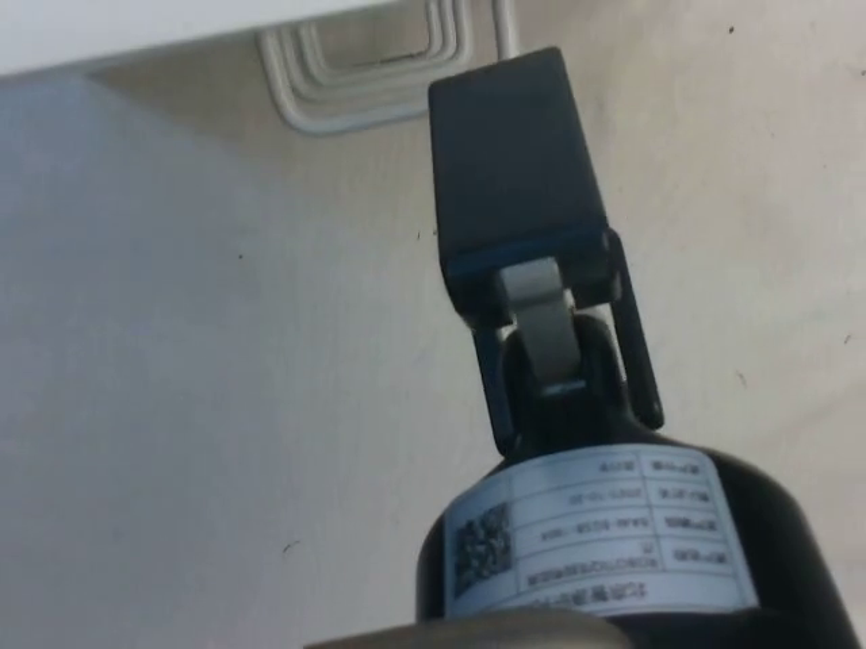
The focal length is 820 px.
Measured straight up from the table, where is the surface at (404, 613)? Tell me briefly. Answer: Its height is 0 mm.
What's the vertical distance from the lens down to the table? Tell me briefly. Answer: The camera is at 532 mm.
